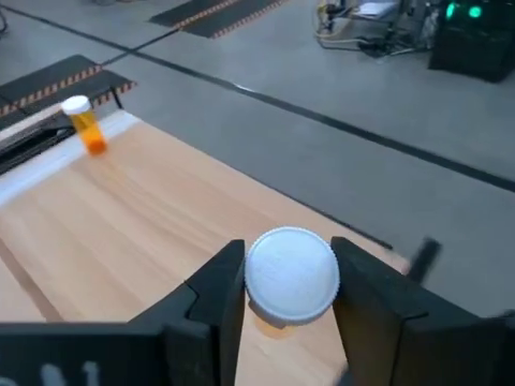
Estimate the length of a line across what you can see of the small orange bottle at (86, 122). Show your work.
Physical size: about 6.5 cm
Endpoints: (71, 98), (104, 150)
Size in the image = sqrt((104 - 71)^2 + (150 - 98)^2) = 62 px
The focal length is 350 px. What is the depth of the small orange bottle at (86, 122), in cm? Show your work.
Depth = focal length * physical size / size in the image = 350 * 6.5 / 62 = 36.7 cm
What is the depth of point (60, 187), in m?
0.359
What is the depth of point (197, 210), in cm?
31.8
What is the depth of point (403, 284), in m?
0.073
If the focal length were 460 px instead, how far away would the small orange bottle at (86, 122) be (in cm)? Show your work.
Depth = focal length * physical size / size in the image = 460 * 6.5 / 62 = 48.2 cm
